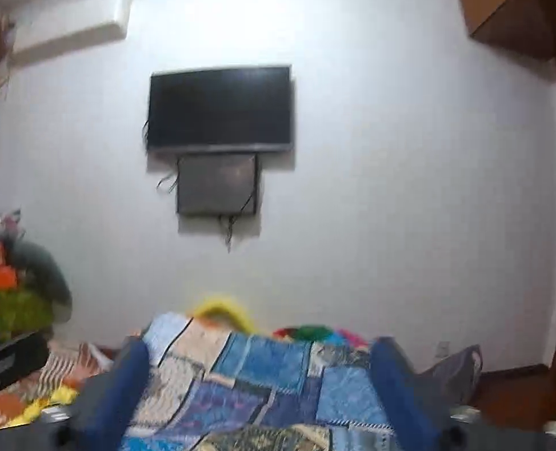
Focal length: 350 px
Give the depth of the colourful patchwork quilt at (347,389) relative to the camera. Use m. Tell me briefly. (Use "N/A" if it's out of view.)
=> About 0.85 m from the camera.
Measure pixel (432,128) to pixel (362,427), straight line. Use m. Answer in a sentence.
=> That's roughly 1.51 m.
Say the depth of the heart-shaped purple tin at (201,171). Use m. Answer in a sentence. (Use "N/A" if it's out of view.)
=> N/A
